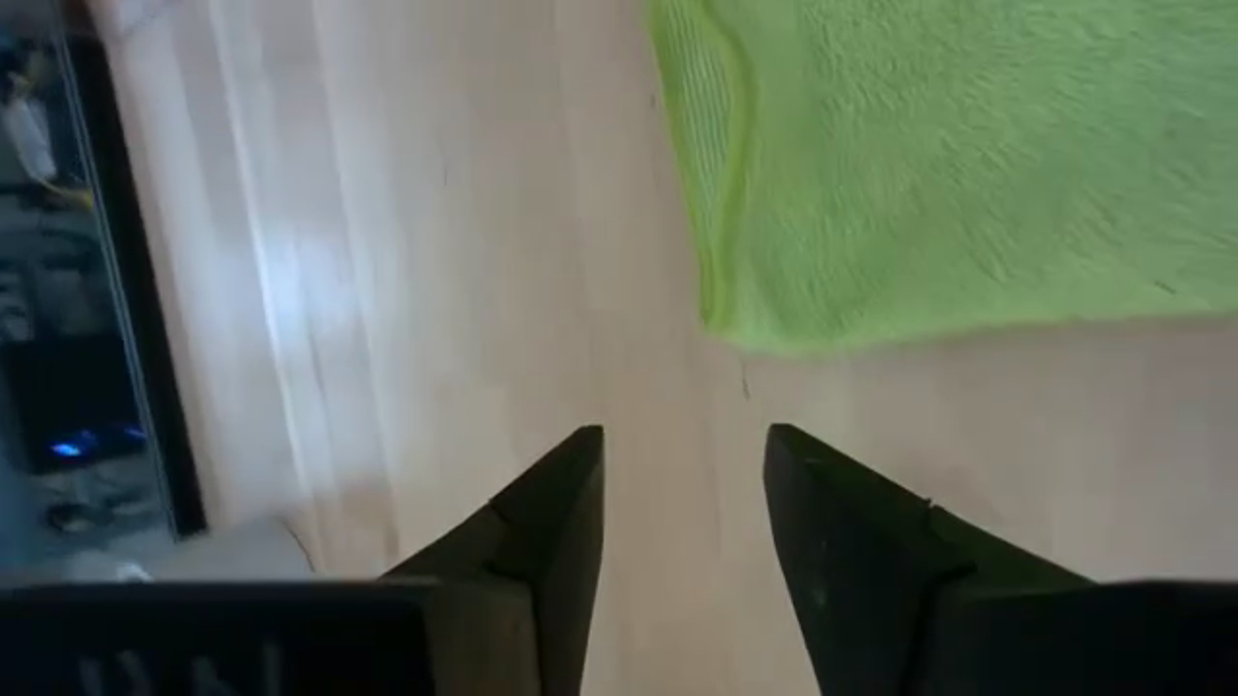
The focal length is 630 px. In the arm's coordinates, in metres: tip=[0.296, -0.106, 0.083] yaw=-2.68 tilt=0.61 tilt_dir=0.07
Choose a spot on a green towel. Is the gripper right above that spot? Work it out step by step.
Green towel: at (960, 155)
Spot straight below the gripper: (828, 385)
Offset right in the image ≈ 0.033 m
Offset up in the image ≈ 0.063 m
Image right, in the arm's axes = (cos(yaw), sin(yaw)) = (cos(-2.68), sin(-2.68)) = (-0.895, -0.445)
Image up, in the arm's axes = (-sin(yaw), cos(yaw)) = (0.445, -0.895)
Move = offset right × image right + offset up × image up = 0.033 × (-0.895, -0.445) + 0.063 × (0.445, -0.895) = (-0.002, -0.071) m
New position = tip + move = (0.296, -0.106) + (-0.002, -0.071) = (0.294, -0.177) m
Length of the move = √((-0.002)² + (-0.071)²) = 0.071 m
Lined up (within 0.02 m)? 0.071 ≥ 0.02, so no
